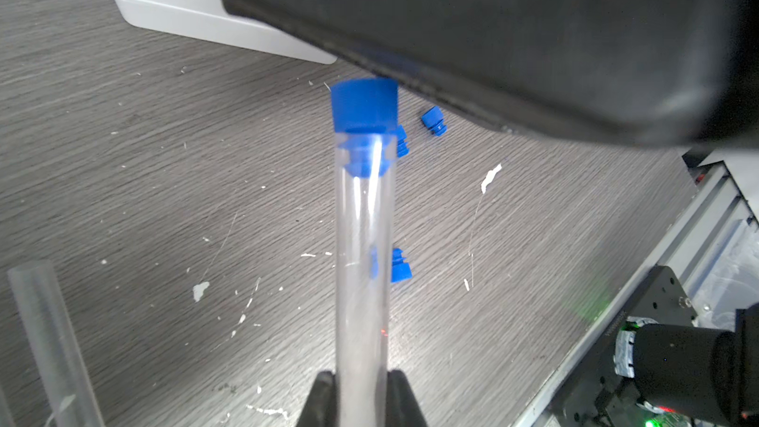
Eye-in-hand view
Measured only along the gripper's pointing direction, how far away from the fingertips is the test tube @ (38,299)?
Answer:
About 2 in.
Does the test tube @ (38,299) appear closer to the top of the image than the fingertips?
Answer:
Yes.
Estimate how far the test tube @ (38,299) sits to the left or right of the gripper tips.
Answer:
6 in left.
